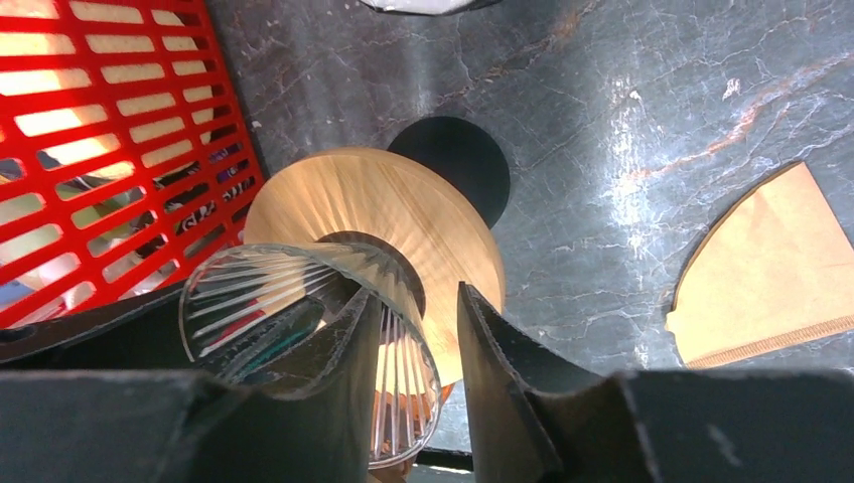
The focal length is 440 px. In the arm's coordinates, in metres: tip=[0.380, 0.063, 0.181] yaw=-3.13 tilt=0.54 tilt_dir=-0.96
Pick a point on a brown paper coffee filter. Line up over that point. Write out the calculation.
Brown paper coffee filter: pixel (766, 286)
Going straight down, the gripper lands at: (437, 264)
Offset right in the picture ≈ 0.174 m
Offset up in the picture ≈ -0.064 m
Picture right, in the arm's axes = (cos(yaw), sin(yaw)) = (cos(-3.13), sin(-3.13)) = (-1.000, -0.012)
Picture up, in the arm's axes = (-sin(yaw), cos(yaw)) = (0.012, -1.000)
Move = offset right × picture right + offset up × picture up = 0.174 × (-1.000, -0.012) + (-0.064) × (0.012, -1.000) = (-0.175, 0.062) m
Goal = tip + move = (0.380, 0.063) + (-0.175, 0.062) = (0.205, 0.125) m
Distance to move = √((-0.175)² + 0.062²) = 0.186 m
Already lined up (within 0.02 m)? 0.186 ≥ 0.02, so no
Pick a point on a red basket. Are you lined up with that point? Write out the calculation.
Red basket: pixel (152, 185)
Going straight down, the gripper lands at: (437, 264)
Offset right in the picture ≈ -0.177 m
Offset up in the picture ≈ 0.005 m
Picture right, in the arm's axes = (cos(yaw), sin(yaw)) = (cos(-3.13), sin(-3.13)) = (-1.000, -0.012)
Picture up, in the arm's axes = (-sin(yaw), cos(yaw)) = (0.012, -1.000)
Move = offset right × picture right + offset up × picture up = -0.177 × (-1.000, -0.012) + 0.005 × (0.012, -1.000) = (0.177, -0.003) m
Goal = tip + move = (0.380, 0.063) + (0.177, -0.003) = (0.557, 0.060) m
Distance to move = √(0.177² + (-0.003)²) = 0.177 m
Lined up (within 0.02 m)? 0.177 ≥ 0.02, so no
